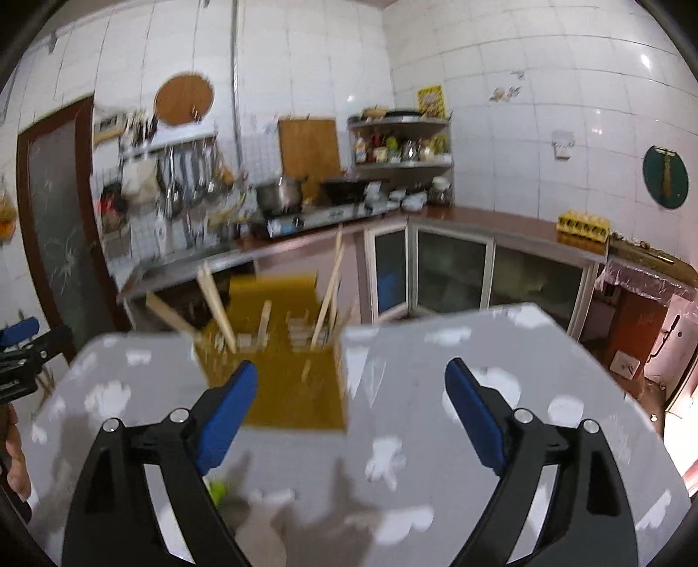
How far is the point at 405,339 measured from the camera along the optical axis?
42.8 cm

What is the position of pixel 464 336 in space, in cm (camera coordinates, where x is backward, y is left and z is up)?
(-41.6, -19.2, -8.4)

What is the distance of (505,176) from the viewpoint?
1429 millimetres

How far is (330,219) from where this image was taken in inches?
51.08

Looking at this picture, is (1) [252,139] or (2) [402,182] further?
(2) [402,182]

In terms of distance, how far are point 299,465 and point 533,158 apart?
1807 millimetres

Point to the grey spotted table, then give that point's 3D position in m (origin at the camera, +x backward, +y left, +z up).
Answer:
[417, 392], at (-0.327, -0.089, -0.139)

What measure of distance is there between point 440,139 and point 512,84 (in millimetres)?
711

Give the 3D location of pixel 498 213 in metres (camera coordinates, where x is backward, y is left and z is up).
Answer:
(-1.497, -0.958, 0.475)

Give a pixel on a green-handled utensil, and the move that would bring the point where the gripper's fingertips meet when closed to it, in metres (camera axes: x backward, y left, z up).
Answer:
(218, 488), offset (-0.068, 0.139, -0.174)

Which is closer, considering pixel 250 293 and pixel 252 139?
pixel 250 293

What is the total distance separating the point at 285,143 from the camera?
150.4 centimetres

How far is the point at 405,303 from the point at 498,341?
1.343 meters

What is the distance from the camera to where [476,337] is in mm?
412

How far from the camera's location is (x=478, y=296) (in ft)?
4.265

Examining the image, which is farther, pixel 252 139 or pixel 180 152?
pixel 252 139

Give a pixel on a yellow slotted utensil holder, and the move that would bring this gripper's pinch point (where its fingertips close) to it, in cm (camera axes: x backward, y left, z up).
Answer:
(284, 348), offset (-10.7, 6.1, -2.0)

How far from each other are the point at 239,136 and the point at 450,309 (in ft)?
5.357

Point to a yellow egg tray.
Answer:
(582, 225)

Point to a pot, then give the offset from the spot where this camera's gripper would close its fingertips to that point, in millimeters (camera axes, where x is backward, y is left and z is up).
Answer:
(279,194), offset (-1106, 344, 490)

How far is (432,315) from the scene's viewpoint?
1.631m

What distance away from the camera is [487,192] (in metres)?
1.581
